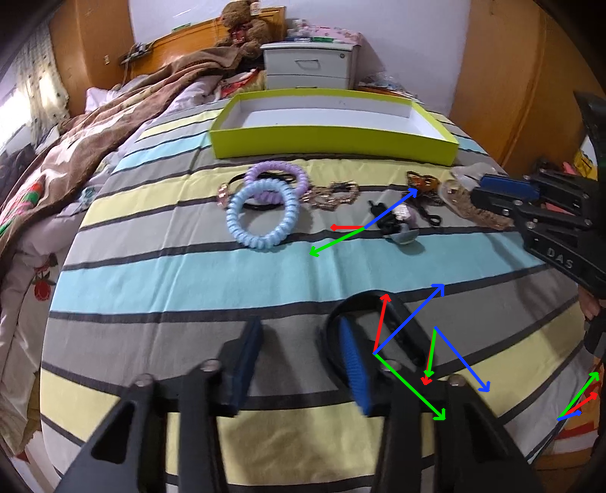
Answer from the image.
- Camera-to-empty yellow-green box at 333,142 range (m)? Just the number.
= 0.209
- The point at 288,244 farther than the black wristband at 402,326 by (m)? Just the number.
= 0.048
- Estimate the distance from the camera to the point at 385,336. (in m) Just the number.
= 0.121
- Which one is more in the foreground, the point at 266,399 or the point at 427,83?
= point at 266,399
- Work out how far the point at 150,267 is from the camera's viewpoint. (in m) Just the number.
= 0.149
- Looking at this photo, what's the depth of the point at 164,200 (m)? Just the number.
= 0.190
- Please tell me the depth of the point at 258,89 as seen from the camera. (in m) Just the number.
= 0.854
